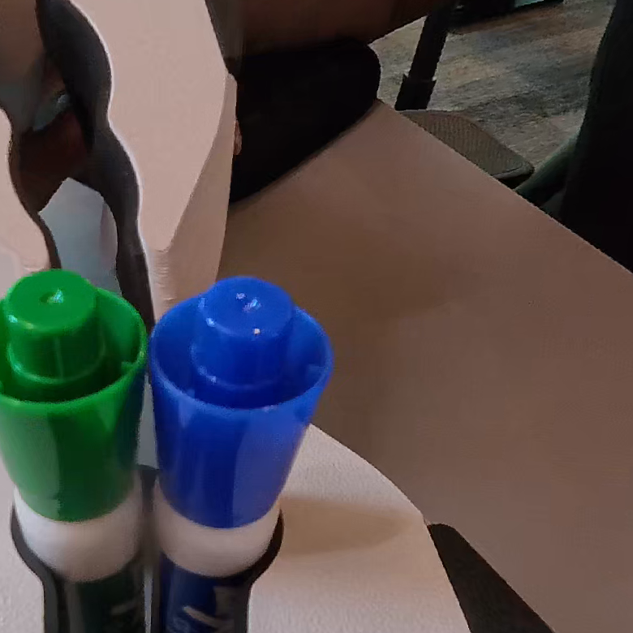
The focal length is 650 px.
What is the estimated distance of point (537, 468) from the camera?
8.65 inches

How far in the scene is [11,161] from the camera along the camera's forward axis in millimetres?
103

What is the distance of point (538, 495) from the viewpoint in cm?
21.2

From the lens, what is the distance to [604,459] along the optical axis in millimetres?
229

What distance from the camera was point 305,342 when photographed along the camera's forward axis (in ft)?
0.224

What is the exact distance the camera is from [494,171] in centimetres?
52.9

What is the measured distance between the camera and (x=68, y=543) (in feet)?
0.243
